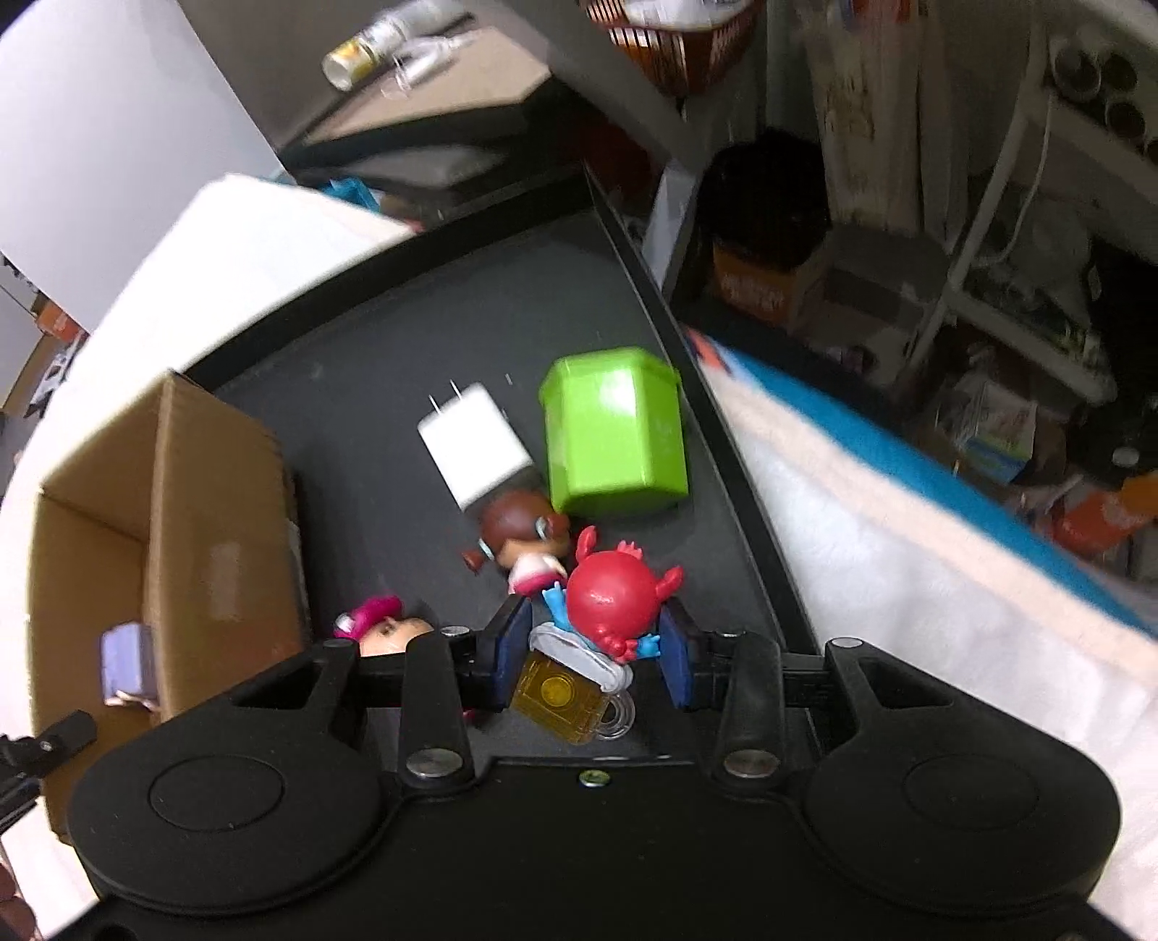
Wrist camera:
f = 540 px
Q: depth of the red toy located at (616, 596)
I need it in inches.
A: 4.9 inches
Q: depth of the green container located at (609, 403)
I need it in inches.
A: 7.4 inches
Q: Am I right that the green container located at (609, 403) is wider than 1 inch?
A: yes
